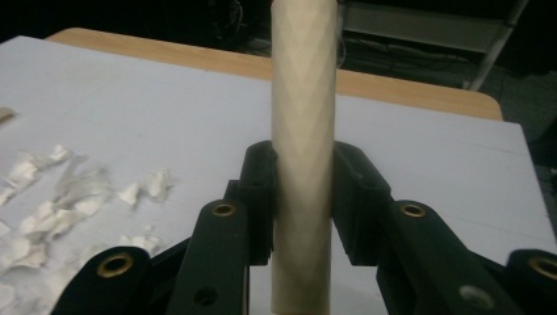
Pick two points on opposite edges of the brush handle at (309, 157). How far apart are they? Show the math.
Real size ≈ 1.8 cm
Opposite edges: (277, 157), (331, 157)
Apparent size = 331 − 277 = 54 px
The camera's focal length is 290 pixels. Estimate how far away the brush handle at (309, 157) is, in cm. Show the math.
Depth = focal length × real size ÷ apparent size = 290 × 1.8 ÷ 54 = 9.7 cm
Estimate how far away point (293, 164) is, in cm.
9.1
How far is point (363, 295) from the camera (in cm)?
20.1
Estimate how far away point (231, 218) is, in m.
0.069
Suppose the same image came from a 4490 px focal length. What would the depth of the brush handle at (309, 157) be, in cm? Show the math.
Depth = focal length × real size ÷ apparent size = 4490 × 1.8 ÷ 54 = 149.7 cm
